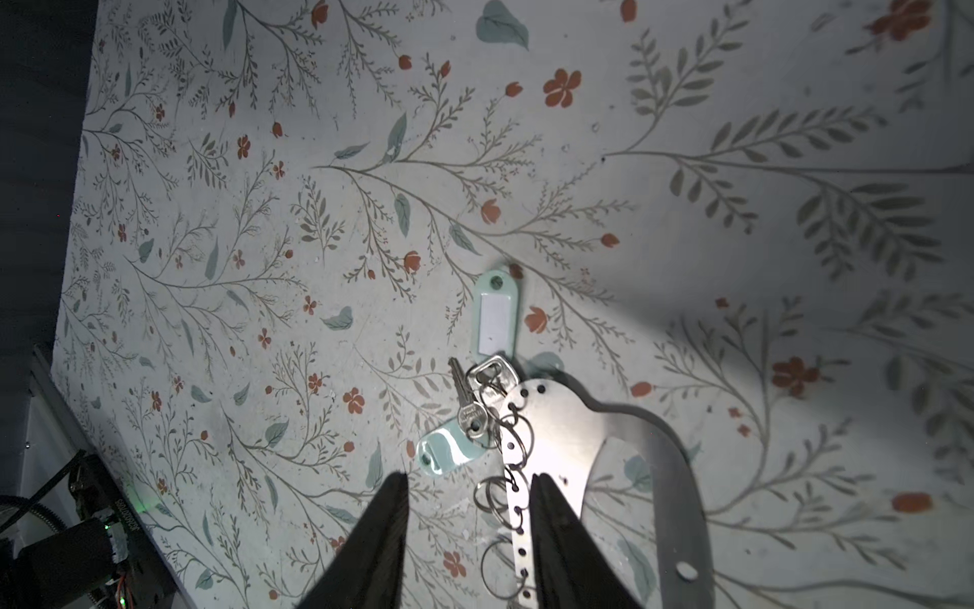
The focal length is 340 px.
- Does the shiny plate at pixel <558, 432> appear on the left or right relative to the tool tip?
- Right
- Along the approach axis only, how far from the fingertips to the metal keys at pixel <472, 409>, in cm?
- 7.5 cm
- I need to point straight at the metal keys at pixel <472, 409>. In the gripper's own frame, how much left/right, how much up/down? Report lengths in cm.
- Right: 0.3 cm, then down: 4.4 cm
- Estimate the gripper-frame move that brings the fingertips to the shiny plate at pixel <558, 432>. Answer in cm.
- Right: 4.3 cm, then down: 3.7 cm, then forward: 5.4 cm
